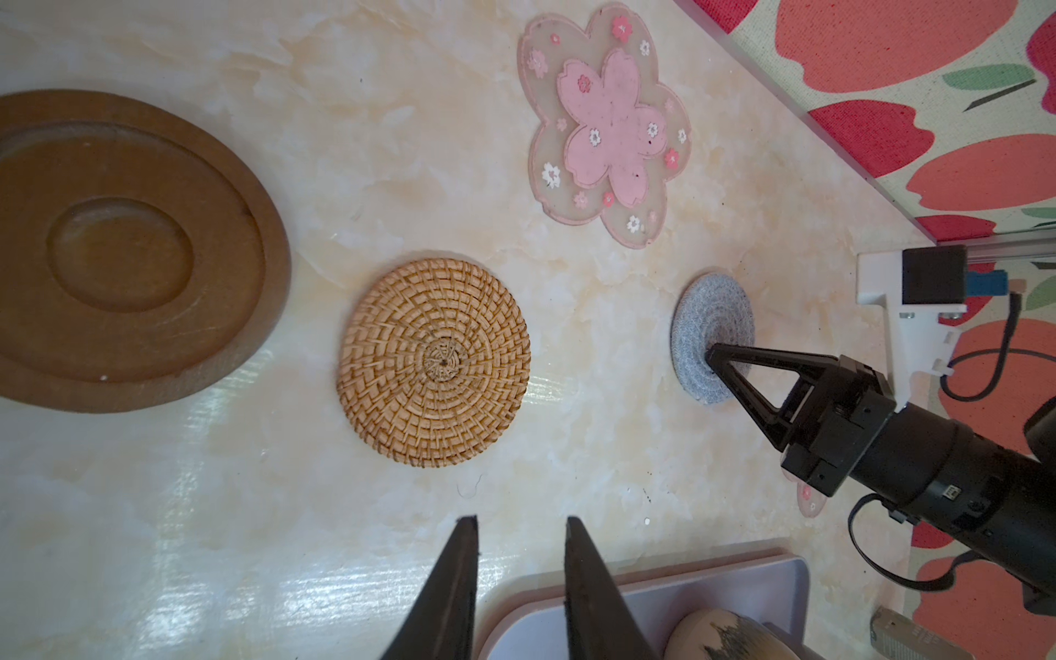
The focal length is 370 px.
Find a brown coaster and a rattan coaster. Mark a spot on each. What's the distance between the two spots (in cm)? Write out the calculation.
Brown coaster: pixel (144, 248), depth ≈ 14.5 cm
Rattan coaster: pixel (434, 351), depth ≈ 20.1 cm
Gap across the image ≈ 11.0 cm
Depth gap = 20.1 − 14.5 = 5.6 cm
Straight-line distance = √(gap across the image² + depth gap²) = √(11.0² + 5.6²) = 12.3 cm
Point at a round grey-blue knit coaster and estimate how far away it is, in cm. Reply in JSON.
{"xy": [713, 312], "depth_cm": 31.3}
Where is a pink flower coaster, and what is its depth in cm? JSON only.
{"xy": [610, 145], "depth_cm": 25.7}
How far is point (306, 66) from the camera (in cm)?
17.4
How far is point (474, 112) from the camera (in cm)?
21.3
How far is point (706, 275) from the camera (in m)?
0.309
